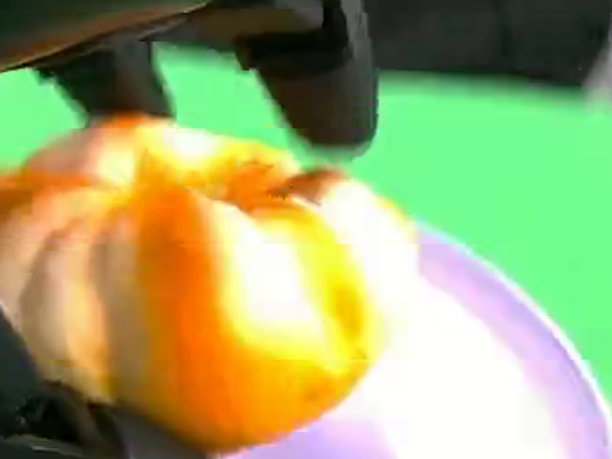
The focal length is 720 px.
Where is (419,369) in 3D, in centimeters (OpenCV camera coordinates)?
(3.5, 4.4, 22.9)

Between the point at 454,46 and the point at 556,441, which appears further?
the point at 454,46

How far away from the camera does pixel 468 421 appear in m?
0.213

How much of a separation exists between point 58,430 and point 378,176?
0.274 m

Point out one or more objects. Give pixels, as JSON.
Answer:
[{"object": "bread", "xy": [183, 279]}]

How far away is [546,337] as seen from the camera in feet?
0.752

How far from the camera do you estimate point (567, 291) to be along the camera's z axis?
0.300 meters

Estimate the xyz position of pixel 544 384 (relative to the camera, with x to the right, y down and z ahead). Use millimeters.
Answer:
(70, 46, 219)

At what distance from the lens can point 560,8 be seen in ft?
2.779

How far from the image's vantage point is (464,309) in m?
0.245

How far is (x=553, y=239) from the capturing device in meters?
0.334

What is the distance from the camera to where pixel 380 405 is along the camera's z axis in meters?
0.218

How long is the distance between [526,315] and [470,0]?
694 millimetres

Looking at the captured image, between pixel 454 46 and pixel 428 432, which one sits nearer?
pixel 428 432

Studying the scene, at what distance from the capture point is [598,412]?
20.5 cm

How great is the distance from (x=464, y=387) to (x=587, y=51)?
759 mm

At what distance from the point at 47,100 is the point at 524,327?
267mm
